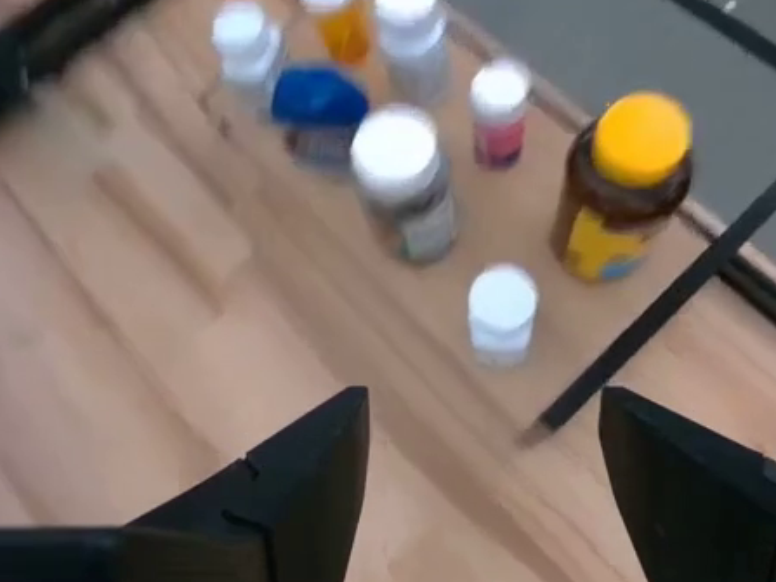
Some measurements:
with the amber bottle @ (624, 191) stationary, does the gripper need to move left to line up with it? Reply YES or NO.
NO
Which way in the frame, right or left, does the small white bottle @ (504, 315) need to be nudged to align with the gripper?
Left
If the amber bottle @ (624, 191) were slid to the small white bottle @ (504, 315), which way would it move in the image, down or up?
Down
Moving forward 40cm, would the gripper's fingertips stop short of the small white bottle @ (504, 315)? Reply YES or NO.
NO
